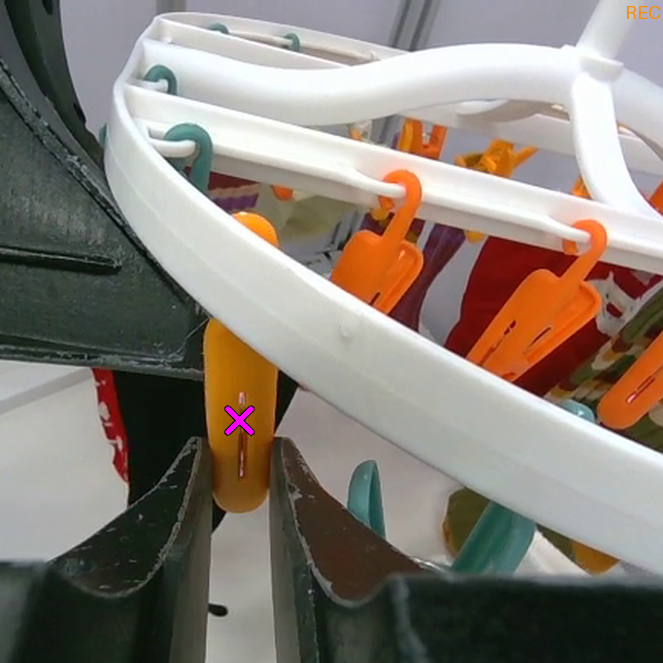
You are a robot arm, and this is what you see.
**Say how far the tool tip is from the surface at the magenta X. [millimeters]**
23

